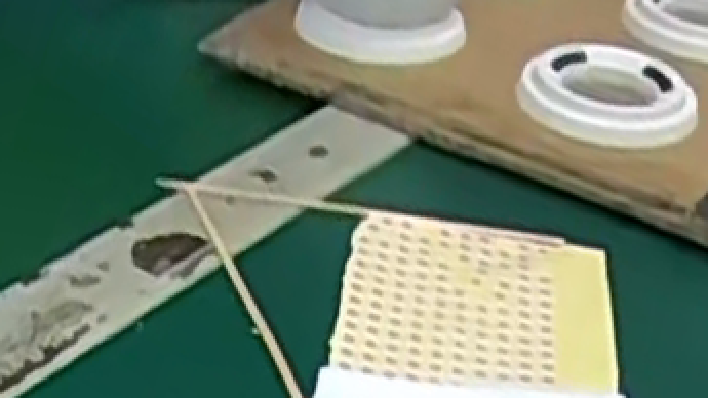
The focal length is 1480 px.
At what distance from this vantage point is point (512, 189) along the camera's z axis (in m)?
0.593

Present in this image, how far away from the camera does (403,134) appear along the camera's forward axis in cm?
60.9

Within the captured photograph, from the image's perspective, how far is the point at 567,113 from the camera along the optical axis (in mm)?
607

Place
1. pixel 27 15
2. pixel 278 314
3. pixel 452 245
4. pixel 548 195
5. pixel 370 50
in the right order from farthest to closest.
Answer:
pixel 27 15 > pixel 370 50 > pixel 548 195 > pixel 452 245 > pixel 278 314

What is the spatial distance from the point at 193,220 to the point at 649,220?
17.1cm

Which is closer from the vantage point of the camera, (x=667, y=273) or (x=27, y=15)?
(x=667, y=273)

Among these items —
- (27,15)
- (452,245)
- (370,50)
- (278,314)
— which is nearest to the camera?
(278,314)

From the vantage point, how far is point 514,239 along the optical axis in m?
0.534

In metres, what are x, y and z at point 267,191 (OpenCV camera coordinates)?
(-0.032, -0.003, 0.551)

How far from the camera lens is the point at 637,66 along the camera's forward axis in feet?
2.111

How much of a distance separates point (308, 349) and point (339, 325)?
2.0cm

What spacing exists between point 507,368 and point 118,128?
1.367 feet

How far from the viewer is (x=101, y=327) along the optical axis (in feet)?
1.534

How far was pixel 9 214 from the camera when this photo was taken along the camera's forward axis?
2.984 feet

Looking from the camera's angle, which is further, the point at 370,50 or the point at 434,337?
the point at 370,50

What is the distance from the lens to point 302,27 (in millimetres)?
655

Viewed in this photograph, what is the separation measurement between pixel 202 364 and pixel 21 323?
5.9cm

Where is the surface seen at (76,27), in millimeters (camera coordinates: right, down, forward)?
(-148, -92, 796)

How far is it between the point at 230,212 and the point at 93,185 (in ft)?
1.161

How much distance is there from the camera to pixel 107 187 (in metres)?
0.870

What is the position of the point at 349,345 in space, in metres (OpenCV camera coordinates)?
(-0.001, 0.047, 0.473)

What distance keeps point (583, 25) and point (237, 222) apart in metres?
0.290

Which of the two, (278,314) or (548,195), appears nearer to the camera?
(278,314)
